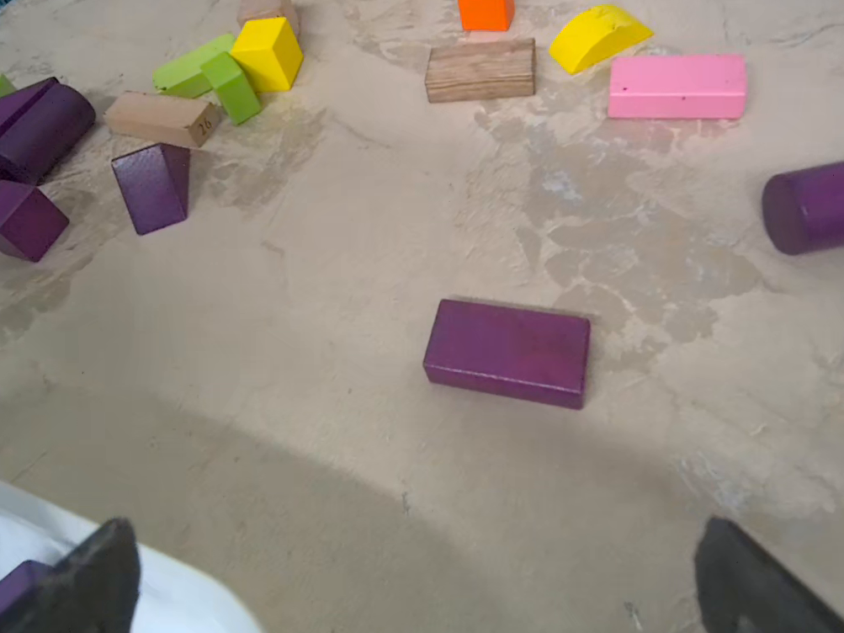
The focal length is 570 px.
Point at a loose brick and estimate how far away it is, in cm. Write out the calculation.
Position in the image: (507, 351)
Edge pixels: (430, 334), (588, 364)
Span in pixels = √((588 - 430)² + (364 - 334)²) = 161 px
True span ≈ 5.9 cm
Depth = focal length · true span / span in pixels = 570 · 5.9 / 161 = 20.9 cm
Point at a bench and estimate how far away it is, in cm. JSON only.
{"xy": [321, 437], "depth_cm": 22.4}
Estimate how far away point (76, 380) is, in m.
0.265
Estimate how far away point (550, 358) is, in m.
0.207
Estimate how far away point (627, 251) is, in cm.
24.3
